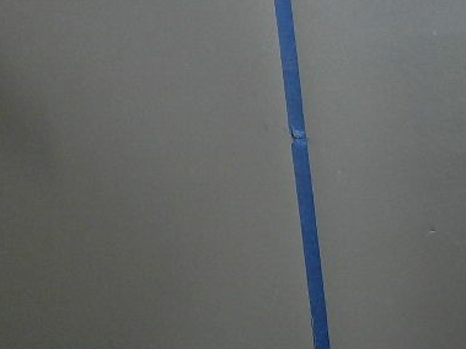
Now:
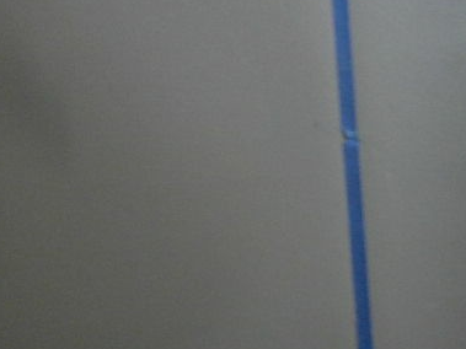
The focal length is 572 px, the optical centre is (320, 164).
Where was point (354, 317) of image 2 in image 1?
[311, 317]
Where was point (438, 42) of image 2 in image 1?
[383, 38]
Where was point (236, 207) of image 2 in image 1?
[187, 210]
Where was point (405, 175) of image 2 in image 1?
[355, 172]
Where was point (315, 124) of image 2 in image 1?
[263, 125]
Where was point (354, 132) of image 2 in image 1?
[303, 131]
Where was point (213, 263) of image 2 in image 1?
[166, 268]
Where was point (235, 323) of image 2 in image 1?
[191, 327]
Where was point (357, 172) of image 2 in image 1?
[307, 171]
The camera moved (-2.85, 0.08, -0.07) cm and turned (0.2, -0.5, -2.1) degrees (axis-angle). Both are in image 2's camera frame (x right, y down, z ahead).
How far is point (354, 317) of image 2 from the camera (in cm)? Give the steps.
Match in image 1: (311, 317)
Lens distortion: small
With the camera's turn undone = (311, 317) rotated by (-0.2, 0.5, 2.1) degrees = (310, 319)
Shift in x = 310 - 354 = -44 px
Pixels from centre = 310 - 320 = -10 px
Depth = (focal length · move right - pixels from centre · move ahead) / shift = (572 · (-2.85) - (-10) · (-0.07)) / (-44) = (-1630.2 - 0.7) / (-44) = -1630.9 / (-44) = 37.1 cm
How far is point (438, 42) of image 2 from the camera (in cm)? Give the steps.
Match in image 1: (383, 38)
Lens distortion: small
With the camera's turn undone = (383, 38) rotated by (-0.2, 0.5, 2.1) degrees = (393, 42)
Shift in x = 393 - 438 = -45 px
Pixels from centre = 393 - 320 = 73 px
Depth = (focal length · move right - pixels from centre · move ahead) / shift = (572 · (-2.85) - 73 · (-0.07)) / (-45) = (-1630.2 - (-5.11)) / (-45) = -1625.09 / (-45) = 36.1 cm
